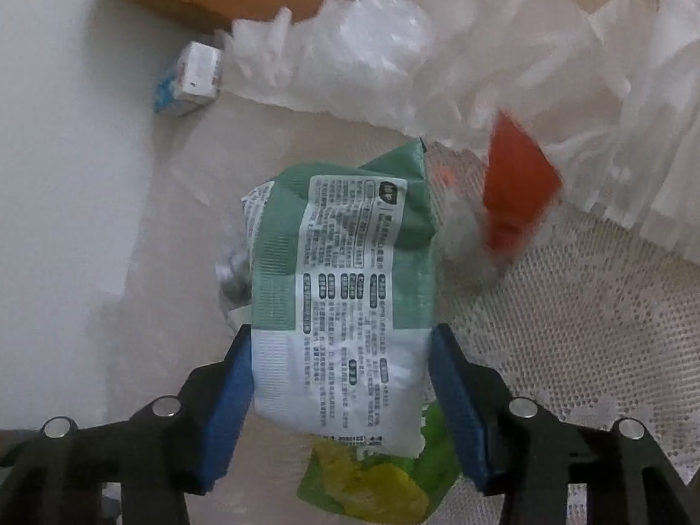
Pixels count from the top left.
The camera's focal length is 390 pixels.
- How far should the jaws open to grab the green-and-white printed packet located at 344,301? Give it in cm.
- about 5.5 centimetres
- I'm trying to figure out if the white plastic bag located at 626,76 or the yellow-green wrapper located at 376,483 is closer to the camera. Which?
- the white plastic bag
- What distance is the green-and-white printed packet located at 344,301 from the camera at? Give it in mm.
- about 111 millimetres
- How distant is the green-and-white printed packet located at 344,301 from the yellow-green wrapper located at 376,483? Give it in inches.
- about 3.1 inches
